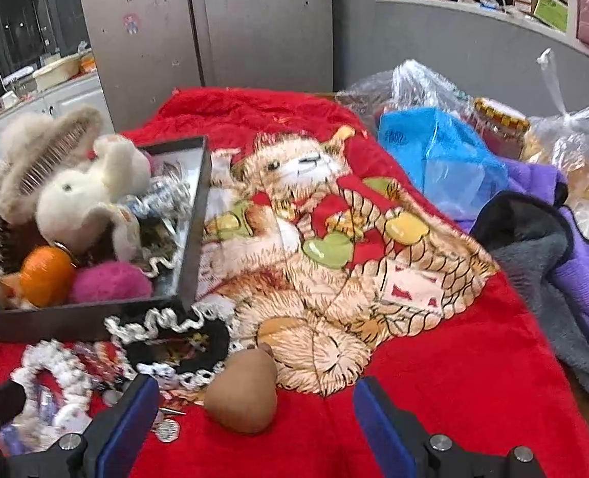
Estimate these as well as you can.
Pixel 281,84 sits 113.3 centimetres from the camera.
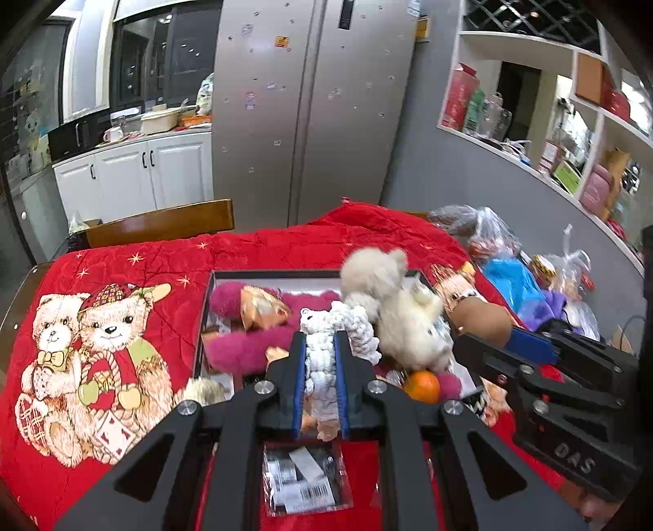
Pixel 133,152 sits 110.5 centimetres from the camera.
